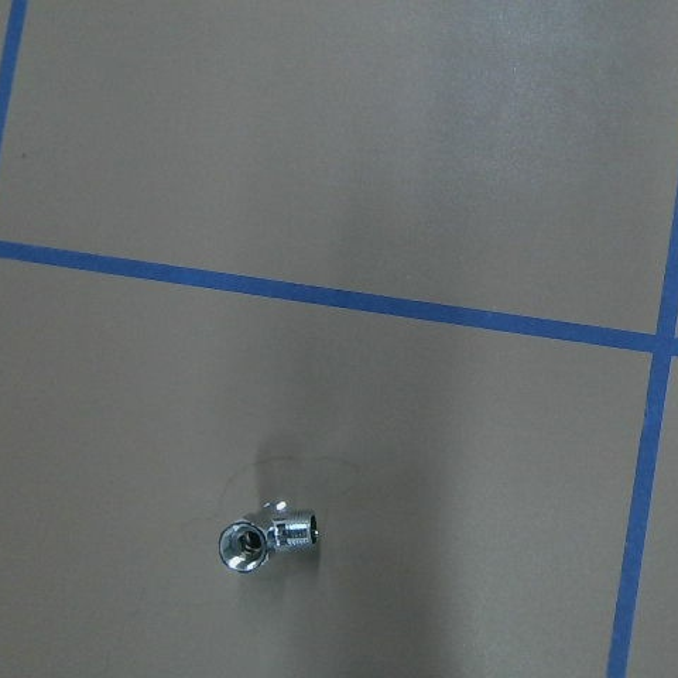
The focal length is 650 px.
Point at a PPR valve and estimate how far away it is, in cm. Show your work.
Position in the image: (278, 528)
Opposite edges: (219, 553), (314, 515)
Size in the image = sqrt((314 - 219)^2 + (553 - 515)^2) = 102 px
Actual size ≈ 4.9 cm
Distance from the camera = focal length * actual size / size in the image = 650 * 4.9 / 102 = 31.2 cm
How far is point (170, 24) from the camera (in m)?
0.385
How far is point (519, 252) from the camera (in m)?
0.366
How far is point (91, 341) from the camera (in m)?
0.381
